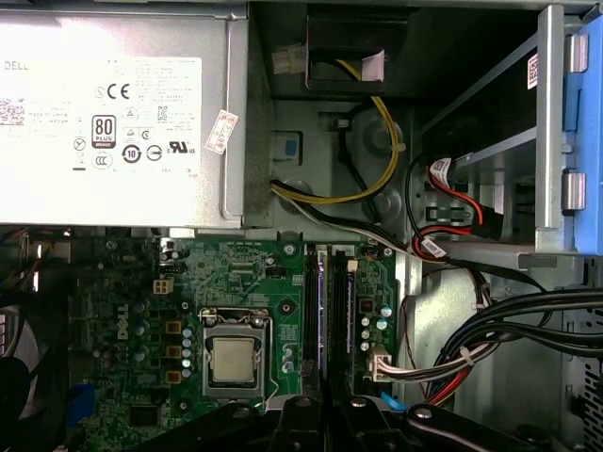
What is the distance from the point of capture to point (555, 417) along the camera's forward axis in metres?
0.299

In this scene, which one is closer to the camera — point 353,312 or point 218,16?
point 218,16

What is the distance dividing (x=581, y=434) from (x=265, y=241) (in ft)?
0.948

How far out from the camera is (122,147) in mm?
134

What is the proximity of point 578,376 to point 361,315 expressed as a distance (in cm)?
18.2

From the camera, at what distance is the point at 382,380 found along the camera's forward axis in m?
0.251

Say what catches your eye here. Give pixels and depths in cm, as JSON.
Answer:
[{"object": "power supply", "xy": [114, 112], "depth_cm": 13.4}]

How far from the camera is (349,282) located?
0.261m

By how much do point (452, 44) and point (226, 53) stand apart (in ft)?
0.335

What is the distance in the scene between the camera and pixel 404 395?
276 mm

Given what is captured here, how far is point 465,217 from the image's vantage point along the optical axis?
0.920 ft

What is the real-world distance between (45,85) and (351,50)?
112 millimetres

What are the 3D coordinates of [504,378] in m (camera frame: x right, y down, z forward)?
(0.165, 0.119, 0.298)

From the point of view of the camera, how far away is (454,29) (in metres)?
0.149

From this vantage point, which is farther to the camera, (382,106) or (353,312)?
(353,312)

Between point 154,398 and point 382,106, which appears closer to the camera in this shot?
point 382,106

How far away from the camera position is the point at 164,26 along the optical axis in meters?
0.133

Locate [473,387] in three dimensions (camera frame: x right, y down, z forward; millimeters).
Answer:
(139, 126, 297)
